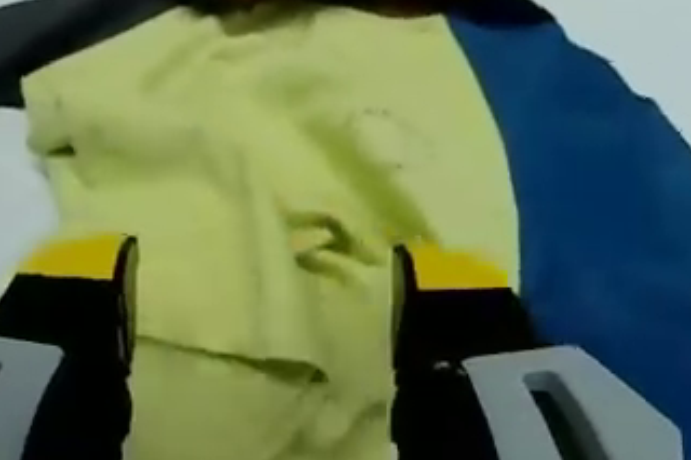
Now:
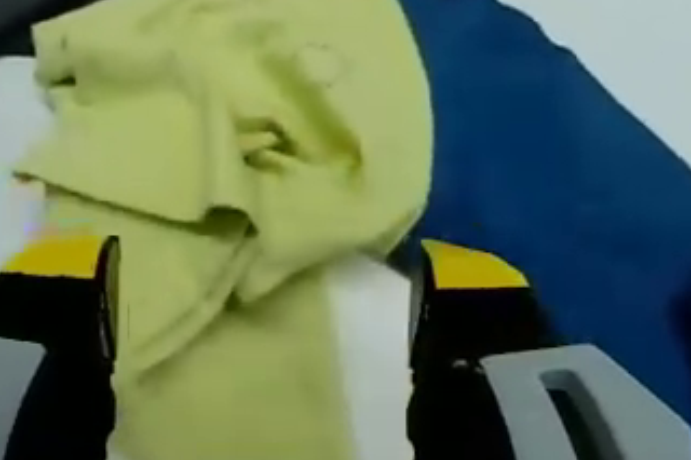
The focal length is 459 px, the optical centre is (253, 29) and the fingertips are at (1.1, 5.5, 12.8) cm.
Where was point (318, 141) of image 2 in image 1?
[382, 231]
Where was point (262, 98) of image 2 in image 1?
[312, 182]
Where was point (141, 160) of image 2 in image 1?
[165, 275]
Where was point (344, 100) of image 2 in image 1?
[413, 181]
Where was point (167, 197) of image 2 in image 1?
[206, 323]
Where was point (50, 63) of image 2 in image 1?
[44, 128]
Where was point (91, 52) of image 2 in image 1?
[93, 118]
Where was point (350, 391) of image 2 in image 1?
out of view
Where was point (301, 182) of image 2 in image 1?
[366, 290]
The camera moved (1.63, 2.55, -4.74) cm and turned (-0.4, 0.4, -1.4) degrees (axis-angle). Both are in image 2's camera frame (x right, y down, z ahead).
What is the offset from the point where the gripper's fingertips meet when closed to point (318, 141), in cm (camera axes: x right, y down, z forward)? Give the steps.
In image 1: (382, 231)
Lens distortion: too large to triangulate
Depth by eye ≈ 20.0 cm
Right of the camera = (x - centre x) · depth / focal length = (318 - 253) · 20.0 / 459 = 2.8 cm
Down from the camera = (y - centre y) · depth / focal length = (141 - 29) · 20.0 / 459 = 4.9 cm
Offset = (right, down, depth) - fingertips = (2.8, 4.9, 20.0) - (1.1, 5.5, 12.8) = (1.7, -0.6, 7.2) cm
Between the fingers? no
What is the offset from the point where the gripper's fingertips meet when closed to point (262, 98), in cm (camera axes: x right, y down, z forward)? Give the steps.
In image 1: (312, 182)
Lens distortion: small
Without the rotation = (312, 182) rotated by (0.4, -0.4, 1.4) degrees = (305, 180)
Shift in y = 180 - 98 = 82 px
Pixels from centre = 180 - 29 = 151 px
Depth = (focal length · move down - pixels from centre · move ahead) / shift = (459 · 2.55 - 151 · (-4.74)) / 82 = (1170.45 - (-715.74)) / 82 = 1886.19 / 82 = 23.0 cm
Right of the camera = (x - centre x) · depth / focal length = (262 - 253) · 23.0 / 459 = 0.5 cm
Down from the camera = (y - centre y) · depth / focal length = (98 - 29) · 23.0 / 459 = 3.5 cm
Offset = (right, down, depth) - fingertips = (0.5, 3.5, 23.0) - (1.1, 5.5, 12.8) = (-0.6, -2.0, 10.2) cm
Between the fingers? no
